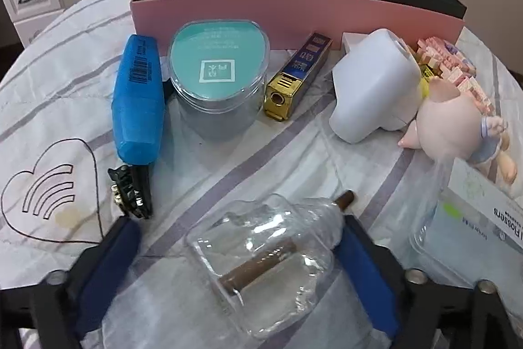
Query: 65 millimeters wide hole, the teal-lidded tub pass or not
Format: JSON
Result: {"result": true}
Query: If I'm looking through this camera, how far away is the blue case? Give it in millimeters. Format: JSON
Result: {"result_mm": 120}
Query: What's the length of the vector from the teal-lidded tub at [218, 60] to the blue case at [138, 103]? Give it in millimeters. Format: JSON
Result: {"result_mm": 43}
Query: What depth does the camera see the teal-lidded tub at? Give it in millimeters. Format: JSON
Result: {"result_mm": 131}
